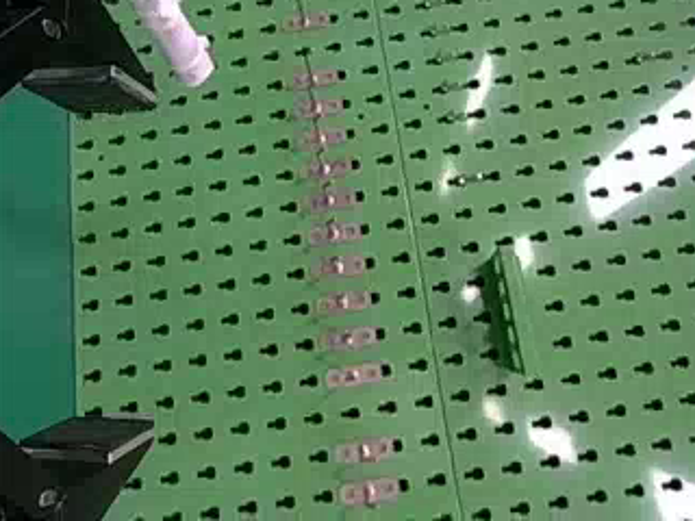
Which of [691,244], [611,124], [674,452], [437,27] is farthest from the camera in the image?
[437,27]

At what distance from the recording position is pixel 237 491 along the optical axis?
620 mm

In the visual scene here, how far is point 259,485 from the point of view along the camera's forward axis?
62.0 cm

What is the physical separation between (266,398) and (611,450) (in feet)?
1.51

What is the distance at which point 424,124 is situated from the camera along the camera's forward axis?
69.8cm

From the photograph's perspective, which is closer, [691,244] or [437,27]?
[691,244]

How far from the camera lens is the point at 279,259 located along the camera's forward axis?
677 millimetres

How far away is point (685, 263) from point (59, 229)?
2.908 ft

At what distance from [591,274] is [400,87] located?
1.284ft

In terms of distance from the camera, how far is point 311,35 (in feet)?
2.44

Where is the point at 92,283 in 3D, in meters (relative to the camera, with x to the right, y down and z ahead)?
(-0.368, 0.033, 0.695)

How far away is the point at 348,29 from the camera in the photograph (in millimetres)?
740

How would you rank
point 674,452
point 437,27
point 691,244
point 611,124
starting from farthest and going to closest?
1. point 437,27
2. point 611,124
3. point 691,244
4. point 674,452

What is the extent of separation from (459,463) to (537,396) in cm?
13.7

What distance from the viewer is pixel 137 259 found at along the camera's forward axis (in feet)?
2.29

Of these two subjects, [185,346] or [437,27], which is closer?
[185,346]

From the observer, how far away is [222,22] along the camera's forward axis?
76.2 centimetres

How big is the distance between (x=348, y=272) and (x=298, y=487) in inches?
11.54

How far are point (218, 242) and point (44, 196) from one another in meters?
0.24

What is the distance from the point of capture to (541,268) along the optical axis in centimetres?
64.0

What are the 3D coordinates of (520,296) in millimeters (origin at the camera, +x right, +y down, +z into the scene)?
(211, 44, 561)

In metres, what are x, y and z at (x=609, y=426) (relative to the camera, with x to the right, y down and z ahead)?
(0.345, 0.219, 0.593)

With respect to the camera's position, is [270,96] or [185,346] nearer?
[185,346]
